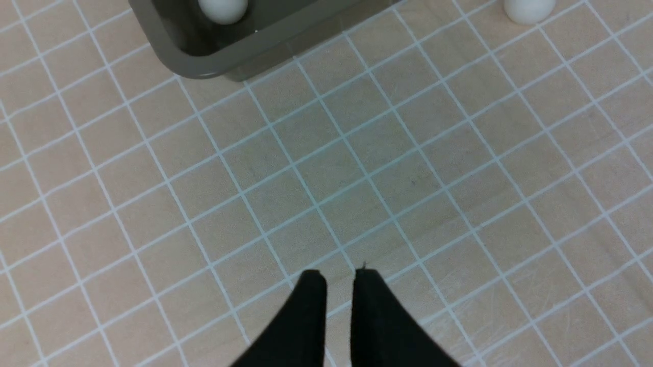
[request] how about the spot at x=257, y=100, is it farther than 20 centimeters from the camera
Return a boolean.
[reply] true
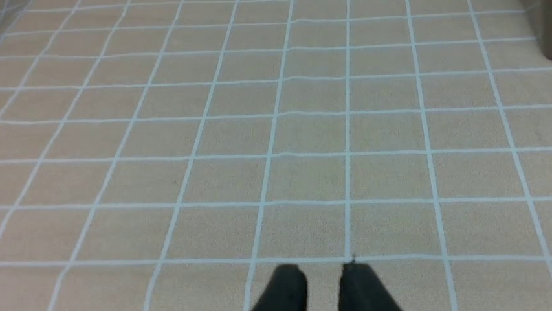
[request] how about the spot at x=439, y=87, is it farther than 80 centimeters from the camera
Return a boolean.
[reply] false
